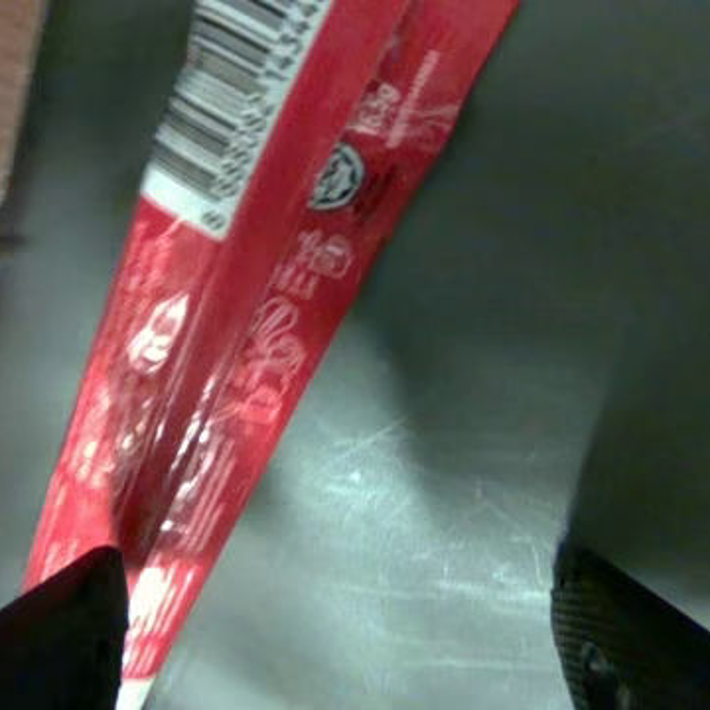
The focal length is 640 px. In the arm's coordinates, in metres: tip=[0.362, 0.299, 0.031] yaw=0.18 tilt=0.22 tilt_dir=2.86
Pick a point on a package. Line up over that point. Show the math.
Package: pixel (322, 87)
Where the gripper would land: (342, 535)
Offset right in the image ≈ -0.002 m
Offset up in the image ≈ 0.067 m
Image right, in the arm's axes = (cos(yaw), sin(yaw)) = (cos(0.18), sin(0.18)) = (0.984, 0.179)
Image up, in the arm's axes = (-sin(yaw), cos(yaw)) = (-0.179, 0.984)
Move = offset right · image right + offset up · image up = -0.002 · (0.984, 0.179) + 0.067 · (-0.179, 0.984) = (-0.014, 0.066) m
Goal = tip + move = (0.362, 0.299) + (-0.014, 0.066) = (0.348, 0.365) m
Length of the move = √((-0.014)² + 0.066²) = 0.067 m
Already lined up (within 0.02 m)? 0.067 ≥ 0.02, so no
